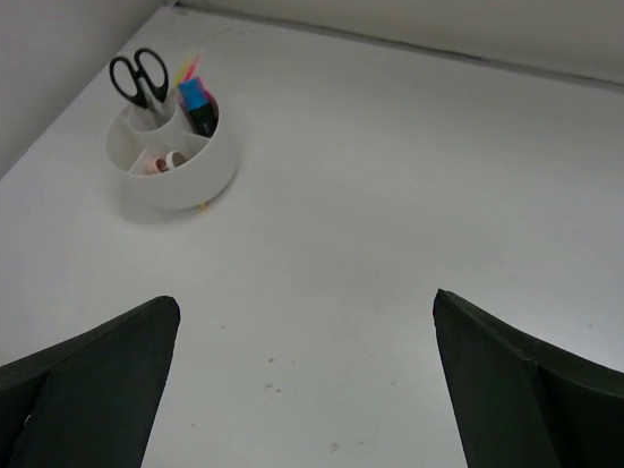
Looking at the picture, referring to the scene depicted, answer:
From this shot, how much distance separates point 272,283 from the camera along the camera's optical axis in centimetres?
51.7

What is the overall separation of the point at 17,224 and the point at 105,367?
2.132 feet

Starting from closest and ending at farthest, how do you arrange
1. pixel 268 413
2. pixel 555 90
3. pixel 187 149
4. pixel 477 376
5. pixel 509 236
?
pixel 477 376, pixel 268 413, pixel 509 236, pixel 187 149, pixel 555 90

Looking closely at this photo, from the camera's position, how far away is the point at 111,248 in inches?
22.96

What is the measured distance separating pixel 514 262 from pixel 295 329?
24.9 centimetres

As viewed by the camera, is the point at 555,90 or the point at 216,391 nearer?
the point at 216,391

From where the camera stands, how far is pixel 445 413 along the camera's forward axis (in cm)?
41.7

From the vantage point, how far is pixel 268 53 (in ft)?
2.38

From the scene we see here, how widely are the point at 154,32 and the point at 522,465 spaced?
892 mm

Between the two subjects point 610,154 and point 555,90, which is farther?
point 555,90

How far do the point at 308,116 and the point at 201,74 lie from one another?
0.21 metres

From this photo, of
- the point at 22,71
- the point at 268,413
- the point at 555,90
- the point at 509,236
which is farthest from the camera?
the point at 22,71

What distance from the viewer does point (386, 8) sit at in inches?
26.42

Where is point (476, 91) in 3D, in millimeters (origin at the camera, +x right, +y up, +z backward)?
(224, 195, -609)

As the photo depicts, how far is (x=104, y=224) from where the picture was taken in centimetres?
60.5

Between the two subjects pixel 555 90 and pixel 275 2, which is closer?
pixel 555 90

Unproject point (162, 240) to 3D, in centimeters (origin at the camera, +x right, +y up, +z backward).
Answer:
(-19.1, -0.9, -57.5)

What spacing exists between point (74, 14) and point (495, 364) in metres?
0.88

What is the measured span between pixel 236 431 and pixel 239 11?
70.5 cm

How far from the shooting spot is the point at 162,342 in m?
0.13

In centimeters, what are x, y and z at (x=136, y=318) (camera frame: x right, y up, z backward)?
(-4.6, -2.2, -11.8)

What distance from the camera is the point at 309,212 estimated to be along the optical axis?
557 mm

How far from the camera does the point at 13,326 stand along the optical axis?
21.65 inches
